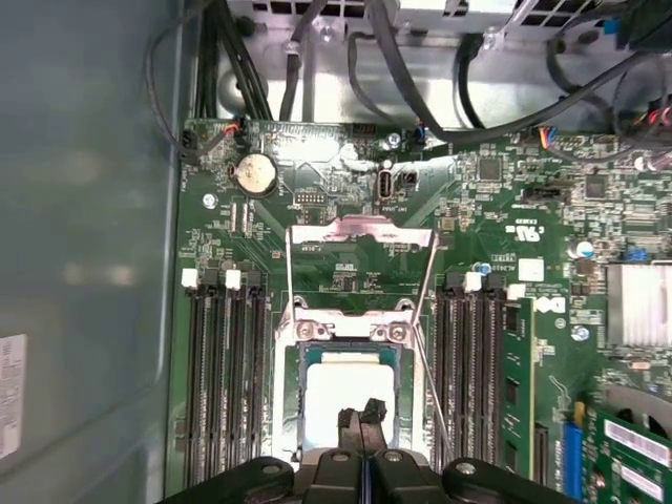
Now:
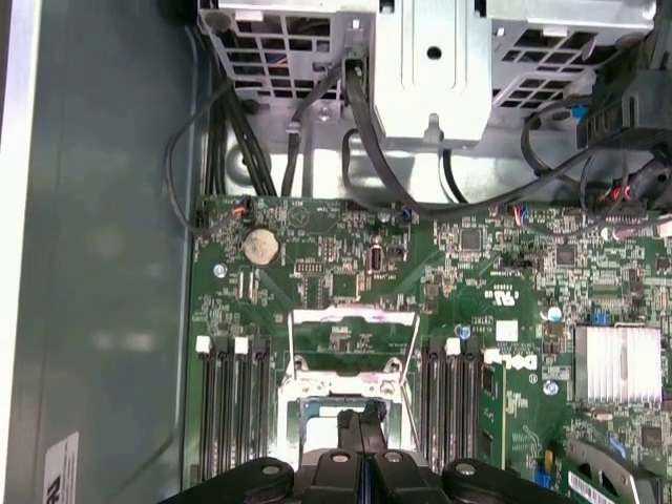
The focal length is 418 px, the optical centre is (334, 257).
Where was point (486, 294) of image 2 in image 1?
[508, 229]
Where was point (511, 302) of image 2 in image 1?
[536, 238]
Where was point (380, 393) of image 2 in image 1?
[390, 337]
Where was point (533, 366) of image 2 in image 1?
[561, 310]
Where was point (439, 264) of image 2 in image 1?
[455, 195]
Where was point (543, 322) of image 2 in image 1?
[571, 261]
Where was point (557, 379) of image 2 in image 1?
[587, 324]
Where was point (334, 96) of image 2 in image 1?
[337, 10]
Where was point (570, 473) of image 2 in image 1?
[607, 421]
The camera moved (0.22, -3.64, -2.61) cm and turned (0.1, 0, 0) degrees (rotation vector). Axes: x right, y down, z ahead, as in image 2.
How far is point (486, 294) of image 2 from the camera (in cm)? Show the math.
Same point in image 1: (508, 229)
Lens distortion: small
With the camera's turn undone = (508, 229) rotated by (-0.1, 0, 0) degrees = (508, 230)
Shift in y = 230 - 294 = -64 px
Pixels from centre = 230 - 257 = -27 px
Depth = (focal length * move down - pixels from centre * move ahead) / shift = (418 * (-3.64) - (-27) * (-2.61)) / (-64) = (-1521.52 - 70.47) / (-64) = -1591.99 / (-64) = 24.9 cm
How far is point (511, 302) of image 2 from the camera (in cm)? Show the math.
Same point in image 1: (536, 238)
Lens distortion: small
With the camera's turn undone = (536, 238) rotated by (-0.1, 0, 0) degrees = (536, 239)
Shift in y = 239 - 302 = -63 px
Pixels from centre = 239 - 257 = -18 px
Depth = (focal length * move down - pixels from centre * move ahead) / shift = (418 * (-3.64) - (-18) * (-2.61)) / (-63) = (-1521.52 - 46.98) / (-63) = -1568.5 / (-63) = 24.9 cm
